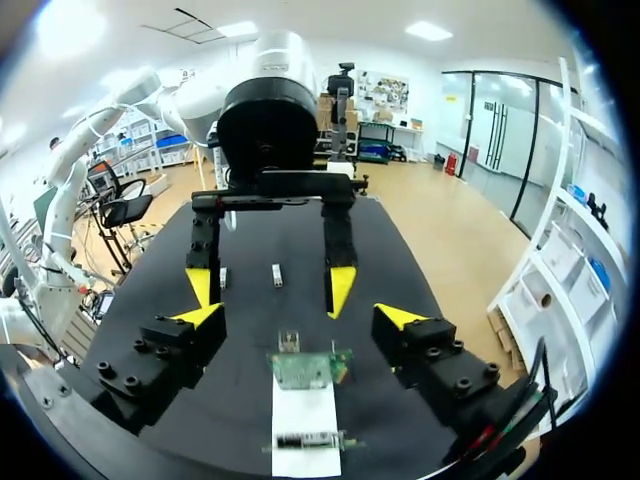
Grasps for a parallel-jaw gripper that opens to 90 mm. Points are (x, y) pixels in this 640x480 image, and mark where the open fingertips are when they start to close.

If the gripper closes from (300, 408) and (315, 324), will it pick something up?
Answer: No

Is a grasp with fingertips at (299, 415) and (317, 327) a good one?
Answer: No

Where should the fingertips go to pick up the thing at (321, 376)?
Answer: [[260, 368], [355, 355]]

